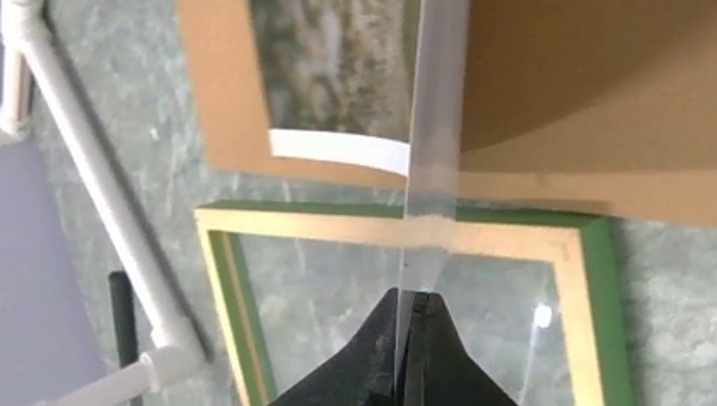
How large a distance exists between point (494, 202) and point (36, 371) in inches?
29.52

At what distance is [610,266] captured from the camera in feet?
0.933

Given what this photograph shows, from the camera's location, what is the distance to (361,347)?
10.9 cm

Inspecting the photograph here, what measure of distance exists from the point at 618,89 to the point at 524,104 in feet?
0.146

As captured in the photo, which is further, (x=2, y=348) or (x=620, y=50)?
(x=2, y=348)

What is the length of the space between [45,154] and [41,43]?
0.188 m

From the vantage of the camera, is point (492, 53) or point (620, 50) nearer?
point (620, 50)

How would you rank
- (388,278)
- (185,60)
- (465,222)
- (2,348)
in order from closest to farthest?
(465,222) → (388,278) → (185,60) → (2,348)

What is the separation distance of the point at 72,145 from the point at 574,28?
0.535 meters

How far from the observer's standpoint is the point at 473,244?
322mm

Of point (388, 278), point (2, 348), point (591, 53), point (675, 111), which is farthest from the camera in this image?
point (2, 348)

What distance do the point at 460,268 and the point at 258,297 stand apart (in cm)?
21.8

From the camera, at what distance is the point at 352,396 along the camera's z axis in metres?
0.089

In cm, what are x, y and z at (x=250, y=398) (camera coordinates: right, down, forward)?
(-7.8, 14.4, 55.5)

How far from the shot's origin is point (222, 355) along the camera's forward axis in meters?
0.622

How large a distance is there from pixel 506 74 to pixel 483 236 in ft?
0.227

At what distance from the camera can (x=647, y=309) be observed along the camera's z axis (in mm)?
280

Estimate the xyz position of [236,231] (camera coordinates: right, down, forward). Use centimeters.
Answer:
(-8.4, 2.0, 53.6)

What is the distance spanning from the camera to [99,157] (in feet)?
2.253

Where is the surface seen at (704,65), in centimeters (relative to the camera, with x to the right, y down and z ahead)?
(11.4, -4.6, 23.4)

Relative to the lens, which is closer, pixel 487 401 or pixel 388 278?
pixel 487 401

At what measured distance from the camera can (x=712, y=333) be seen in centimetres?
26.0

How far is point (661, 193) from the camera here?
0.848 ft
